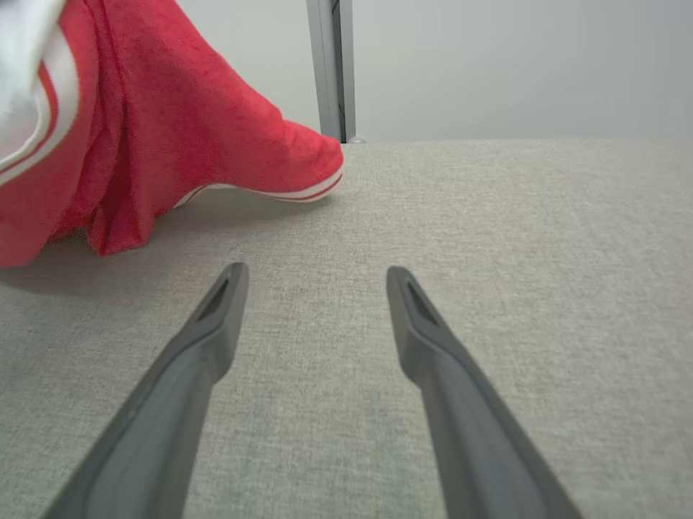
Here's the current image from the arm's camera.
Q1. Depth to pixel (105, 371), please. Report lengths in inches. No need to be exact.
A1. about 6 inches

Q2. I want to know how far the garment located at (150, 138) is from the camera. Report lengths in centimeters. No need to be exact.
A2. about 19 centimeters

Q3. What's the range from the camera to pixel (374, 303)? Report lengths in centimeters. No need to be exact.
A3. about 18 centimeters

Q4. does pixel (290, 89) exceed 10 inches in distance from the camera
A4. yes

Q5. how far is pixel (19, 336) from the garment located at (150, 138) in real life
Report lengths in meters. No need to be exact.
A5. about 0.13 meters

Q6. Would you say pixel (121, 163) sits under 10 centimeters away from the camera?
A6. no

